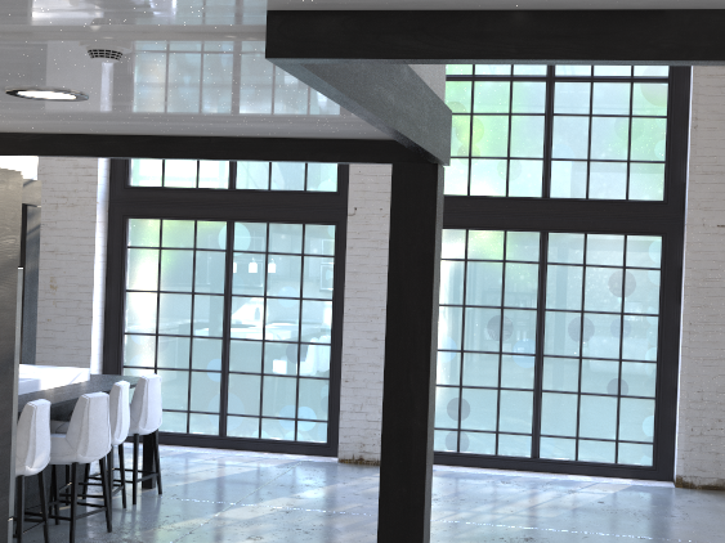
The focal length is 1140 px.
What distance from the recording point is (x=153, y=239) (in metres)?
11.3

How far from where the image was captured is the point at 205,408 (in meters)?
11.1

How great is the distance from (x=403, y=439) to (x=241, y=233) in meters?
7.40

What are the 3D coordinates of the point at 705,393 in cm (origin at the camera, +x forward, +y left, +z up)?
(985, -297, -106)

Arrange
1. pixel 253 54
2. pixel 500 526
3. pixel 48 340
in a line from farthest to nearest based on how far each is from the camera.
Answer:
pixel 48 340
pixel 500 526
pixel 253 54

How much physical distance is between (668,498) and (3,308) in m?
6.33

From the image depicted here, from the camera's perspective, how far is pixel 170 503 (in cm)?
852

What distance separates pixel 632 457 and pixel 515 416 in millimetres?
1113

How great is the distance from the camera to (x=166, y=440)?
11164mm

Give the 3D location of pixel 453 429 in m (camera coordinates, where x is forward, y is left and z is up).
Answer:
(10.62, -0.85, -1.47)

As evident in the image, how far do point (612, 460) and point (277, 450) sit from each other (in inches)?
124

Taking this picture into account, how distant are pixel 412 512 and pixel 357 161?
122 cm

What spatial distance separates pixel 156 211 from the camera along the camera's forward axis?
36.7ft

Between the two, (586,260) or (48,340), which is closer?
(586,260)

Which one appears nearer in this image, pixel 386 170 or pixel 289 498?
pixel 289 498

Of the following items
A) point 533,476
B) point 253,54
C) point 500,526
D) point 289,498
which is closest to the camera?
point 253,54

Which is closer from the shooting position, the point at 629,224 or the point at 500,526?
the point at 500,526

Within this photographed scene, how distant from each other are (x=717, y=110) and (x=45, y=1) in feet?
28.5

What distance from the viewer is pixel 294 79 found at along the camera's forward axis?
8.96ft

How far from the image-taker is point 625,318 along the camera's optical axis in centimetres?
1031

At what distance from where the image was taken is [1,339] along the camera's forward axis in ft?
15.9

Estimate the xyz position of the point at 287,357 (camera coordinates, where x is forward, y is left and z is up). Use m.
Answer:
(10.97, 0.72, -0.82)

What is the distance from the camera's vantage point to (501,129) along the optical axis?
1054 cm
